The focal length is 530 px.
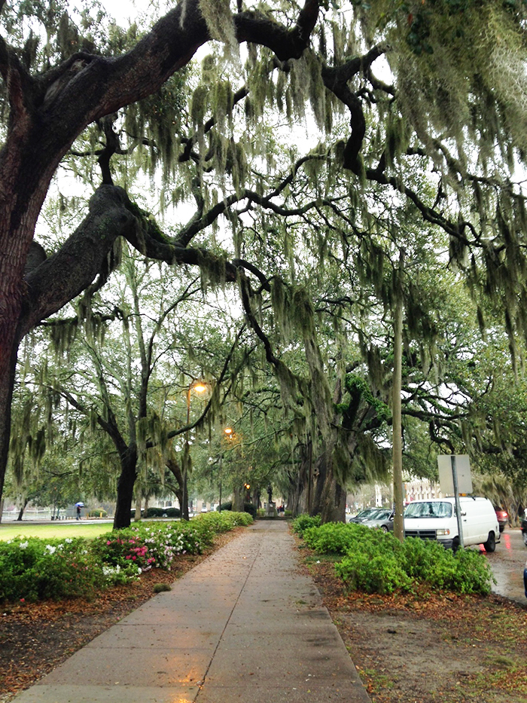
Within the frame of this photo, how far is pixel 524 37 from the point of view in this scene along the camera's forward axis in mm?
4852

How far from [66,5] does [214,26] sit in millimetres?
3591

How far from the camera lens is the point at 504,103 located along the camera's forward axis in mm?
5262

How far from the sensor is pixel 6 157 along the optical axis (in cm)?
497

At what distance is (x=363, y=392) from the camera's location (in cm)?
1532

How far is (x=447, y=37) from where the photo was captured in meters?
4.88

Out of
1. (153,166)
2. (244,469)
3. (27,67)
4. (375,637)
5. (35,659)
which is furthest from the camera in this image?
(244,469)

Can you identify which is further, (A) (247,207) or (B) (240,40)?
(A) (247,207)

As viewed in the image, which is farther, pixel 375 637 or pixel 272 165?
pixel 272 165

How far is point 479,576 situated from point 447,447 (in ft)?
31.8

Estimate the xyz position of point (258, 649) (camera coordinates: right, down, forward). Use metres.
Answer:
(-0.04, 2.69, 4.74)

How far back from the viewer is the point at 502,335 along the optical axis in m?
14.2

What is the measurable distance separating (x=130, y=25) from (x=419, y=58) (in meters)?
4.93

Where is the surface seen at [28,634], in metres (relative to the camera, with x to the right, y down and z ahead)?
(-2.35, 2.82, 5.23)

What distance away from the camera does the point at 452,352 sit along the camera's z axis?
1452 centimetres

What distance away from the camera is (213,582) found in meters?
9.07

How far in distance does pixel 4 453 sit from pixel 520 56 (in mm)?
5800

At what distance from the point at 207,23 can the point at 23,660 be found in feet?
19.6

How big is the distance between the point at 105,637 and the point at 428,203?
9959 millimetres

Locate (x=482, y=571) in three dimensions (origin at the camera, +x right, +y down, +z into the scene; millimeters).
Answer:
(3251, 3257, 7777)

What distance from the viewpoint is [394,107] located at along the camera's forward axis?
7691mm

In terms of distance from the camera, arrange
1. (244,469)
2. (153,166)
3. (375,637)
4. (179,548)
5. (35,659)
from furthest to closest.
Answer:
(244,469) → (179,548) → (153,166) → (375,637) → (35,659)

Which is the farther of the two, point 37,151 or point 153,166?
point 153,166
